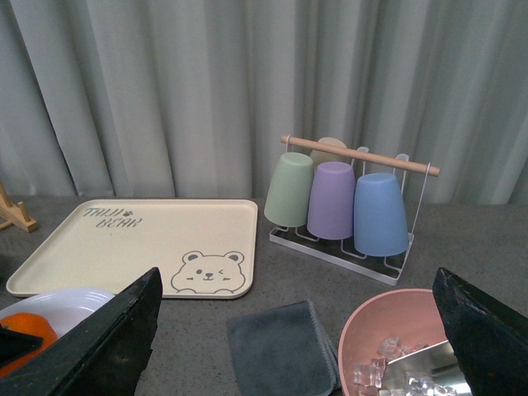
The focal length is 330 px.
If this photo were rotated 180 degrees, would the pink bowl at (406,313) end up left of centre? yes
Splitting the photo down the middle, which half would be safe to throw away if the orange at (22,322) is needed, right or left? right
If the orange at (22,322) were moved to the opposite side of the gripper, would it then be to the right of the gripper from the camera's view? yes
